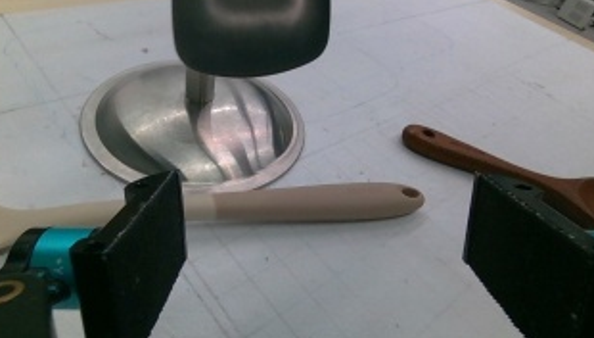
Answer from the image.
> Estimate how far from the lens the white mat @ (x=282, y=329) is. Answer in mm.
I'd estimate 191 mm.
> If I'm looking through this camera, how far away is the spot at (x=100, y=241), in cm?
Close to 6.9 cm.
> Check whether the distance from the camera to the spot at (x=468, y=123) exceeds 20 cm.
yep
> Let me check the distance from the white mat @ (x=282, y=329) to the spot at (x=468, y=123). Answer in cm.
It's about 24.9 cm.
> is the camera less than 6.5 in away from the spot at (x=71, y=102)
nope
